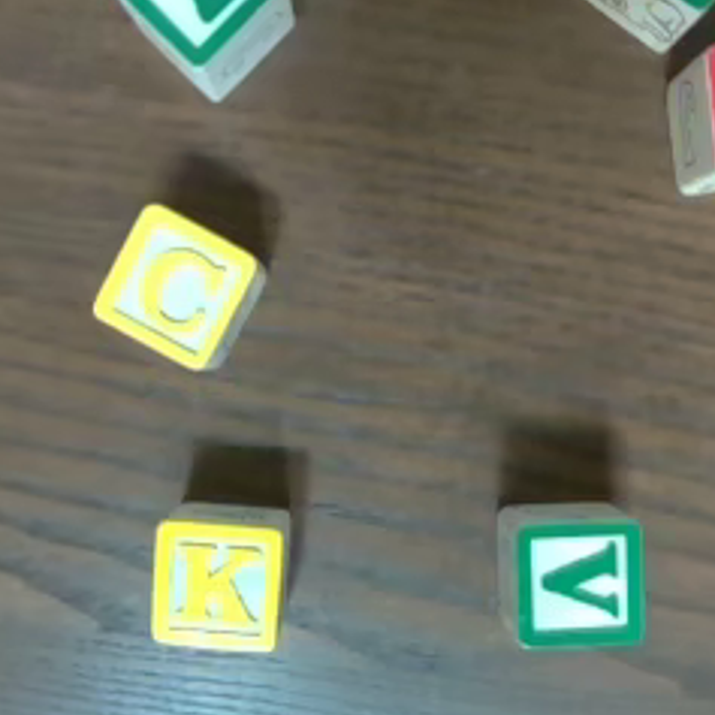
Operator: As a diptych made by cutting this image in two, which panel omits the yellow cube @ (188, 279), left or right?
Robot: right
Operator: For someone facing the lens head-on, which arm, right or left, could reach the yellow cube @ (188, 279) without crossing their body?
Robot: right
